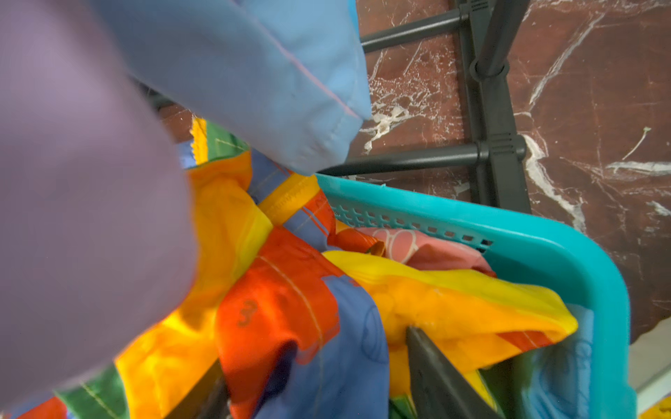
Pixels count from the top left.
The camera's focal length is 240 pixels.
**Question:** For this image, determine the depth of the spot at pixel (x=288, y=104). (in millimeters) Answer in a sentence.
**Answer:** The spot at pixel (x=288, y=104) is at a depth of 79 millimeters.

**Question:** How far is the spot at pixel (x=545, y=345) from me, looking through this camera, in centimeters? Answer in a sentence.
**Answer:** The range from the camera to the spot at pixel (x=545, y=345) is 10.3 centimeters.

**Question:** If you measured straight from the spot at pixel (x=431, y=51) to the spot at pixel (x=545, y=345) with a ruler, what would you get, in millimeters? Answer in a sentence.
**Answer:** As the crow flies, the spot at pixel (x=431, y=51) to the spot at pixel (x=545, y=345) is 309 millimeters.

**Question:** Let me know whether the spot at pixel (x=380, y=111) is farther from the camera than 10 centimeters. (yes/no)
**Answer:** Yes

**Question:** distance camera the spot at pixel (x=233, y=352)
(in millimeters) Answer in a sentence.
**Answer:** The camera sees the spot at pixel (x=233, y=352) at a depth of 68 millimeters.

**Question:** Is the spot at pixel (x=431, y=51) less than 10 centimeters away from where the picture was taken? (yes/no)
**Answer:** No

